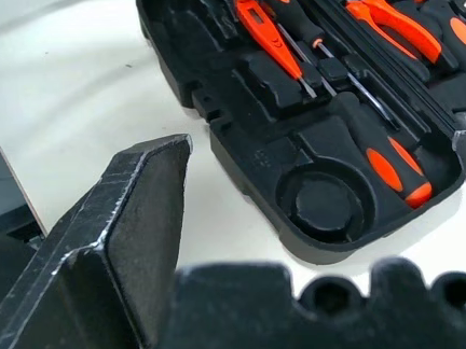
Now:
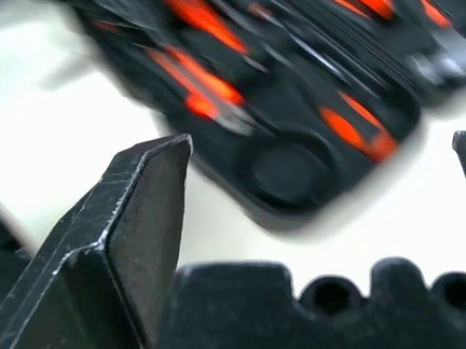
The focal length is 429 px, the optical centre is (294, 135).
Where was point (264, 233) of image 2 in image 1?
[298, 262]
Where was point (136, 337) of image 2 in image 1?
on the gripper
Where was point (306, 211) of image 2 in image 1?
[342, 248]
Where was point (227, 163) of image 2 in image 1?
[269, 186]
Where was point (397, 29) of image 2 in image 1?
[450, 81]
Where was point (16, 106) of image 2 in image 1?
[76, 97]
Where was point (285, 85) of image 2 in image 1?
[334, 119]
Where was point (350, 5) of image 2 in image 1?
[406, 51]
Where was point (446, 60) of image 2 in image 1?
out of view
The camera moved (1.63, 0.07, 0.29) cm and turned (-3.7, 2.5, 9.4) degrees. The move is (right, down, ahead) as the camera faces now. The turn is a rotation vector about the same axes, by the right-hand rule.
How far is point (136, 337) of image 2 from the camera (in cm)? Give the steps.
Same point in image 1: it moves with the camera, so can't triangulate
Depth ≈ 6.7 cm
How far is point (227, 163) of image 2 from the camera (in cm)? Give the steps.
Same point in image 1: (269, 186)
Lens distortion: small
With the camera's turn undone = (269, 186) rotated by (3.7, -2.5, -9.4) degrees = (257, 163)
Shift in x = 257 − 227 = 30 px
Pixels from centre = 257 − 294 = -37 px
Depth = (focal length × move right − pixels from centre × move ahead) / shift = (429 × 1.63 − (-37) × 0.29) / 30 = (699.27 − (-10.73)) / 30 = 710 / 30 = 23.7 cm
